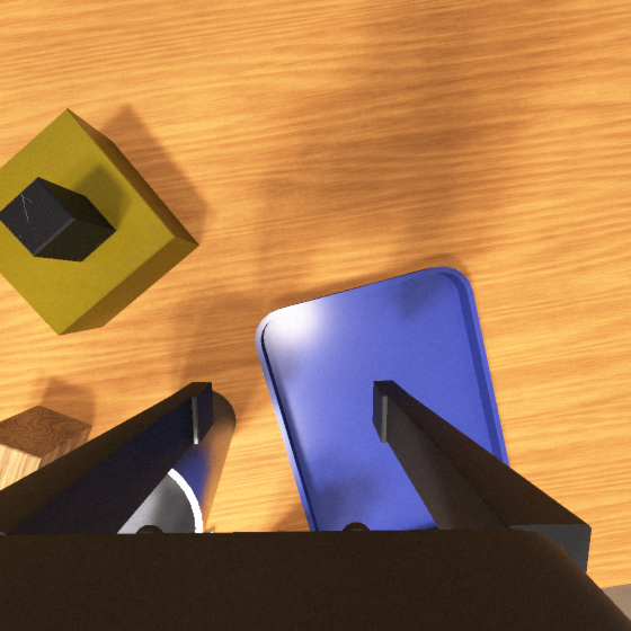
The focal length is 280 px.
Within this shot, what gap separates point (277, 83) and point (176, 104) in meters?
0.073

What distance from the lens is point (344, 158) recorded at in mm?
203

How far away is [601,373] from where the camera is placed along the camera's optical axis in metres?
0.224

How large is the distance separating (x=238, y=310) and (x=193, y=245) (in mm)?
56

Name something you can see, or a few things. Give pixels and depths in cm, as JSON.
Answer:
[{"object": "block", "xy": [55, 222], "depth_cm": 13.6}, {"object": "box", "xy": [115, 259], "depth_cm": 16.9}, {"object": "tray", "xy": [336, 390], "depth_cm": 21.7}]

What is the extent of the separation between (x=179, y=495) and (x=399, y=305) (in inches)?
7.78

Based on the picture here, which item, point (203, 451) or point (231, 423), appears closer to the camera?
point (203, 451)

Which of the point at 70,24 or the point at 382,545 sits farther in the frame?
the point at 70,24

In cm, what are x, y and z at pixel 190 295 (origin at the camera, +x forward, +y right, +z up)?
(21.1, -9.4, 1.5)

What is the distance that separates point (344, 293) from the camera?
0.197 metres

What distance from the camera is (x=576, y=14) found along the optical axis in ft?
0.647

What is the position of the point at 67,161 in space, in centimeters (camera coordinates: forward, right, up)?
(16.3, -14.6, 9.0)

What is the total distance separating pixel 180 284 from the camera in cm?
21.0

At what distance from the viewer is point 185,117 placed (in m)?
0.198

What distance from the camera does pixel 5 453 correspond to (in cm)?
17.5

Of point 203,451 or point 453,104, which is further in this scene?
point 453,104

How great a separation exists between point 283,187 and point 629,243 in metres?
0.268

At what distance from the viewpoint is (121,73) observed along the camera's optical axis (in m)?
0.194
